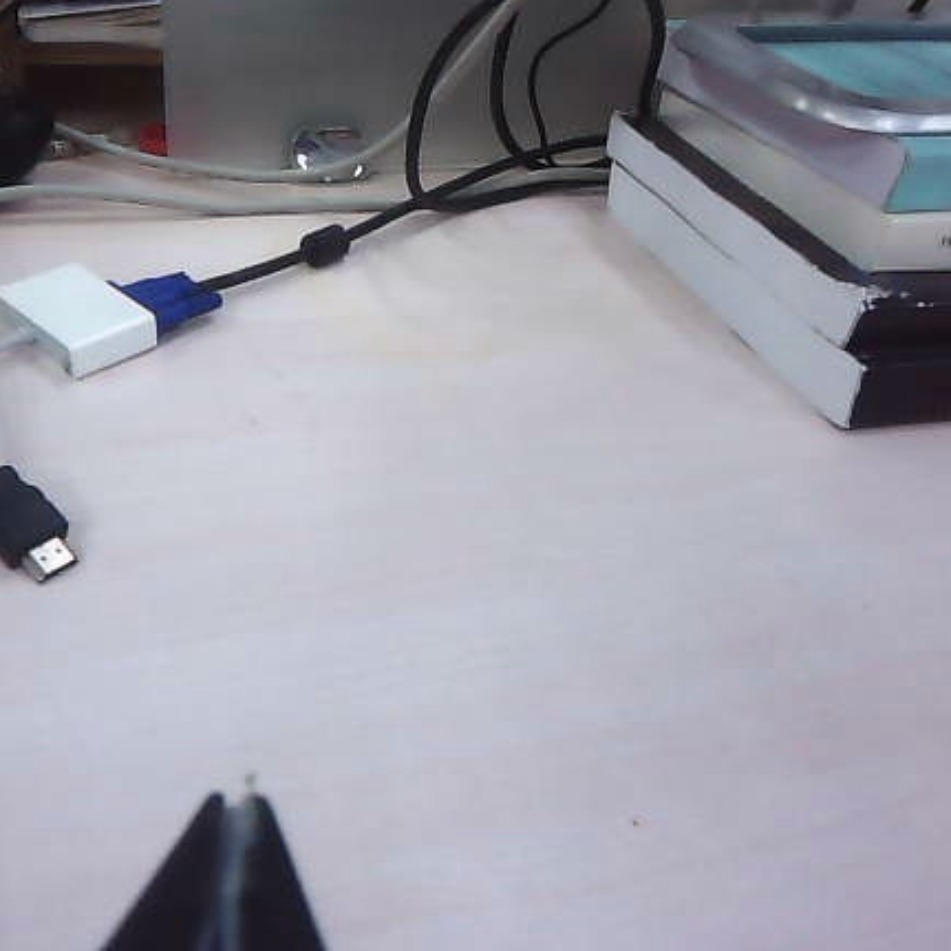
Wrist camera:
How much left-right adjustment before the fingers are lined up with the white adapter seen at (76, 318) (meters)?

Left: 0.094 meters.

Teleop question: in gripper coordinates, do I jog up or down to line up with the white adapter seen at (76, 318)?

Down.

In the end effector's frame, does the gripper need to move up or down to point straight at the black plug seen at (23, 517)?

Down.

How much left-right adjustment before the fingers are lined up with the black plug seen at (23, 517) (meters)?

Left: 0.085 meters.

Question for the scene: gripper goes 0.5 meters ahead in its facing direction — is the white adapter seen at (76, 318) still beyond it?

Nope.

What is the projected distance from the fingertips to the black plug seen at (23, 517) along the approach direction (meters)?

0.182 meters.

